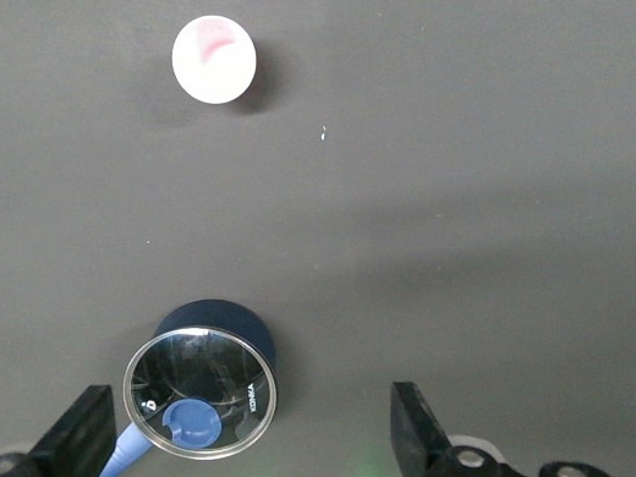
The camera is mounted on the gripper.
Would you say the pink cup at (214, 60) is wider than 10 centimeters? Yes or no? No
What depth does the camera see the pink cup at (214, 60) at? 19.7 inches
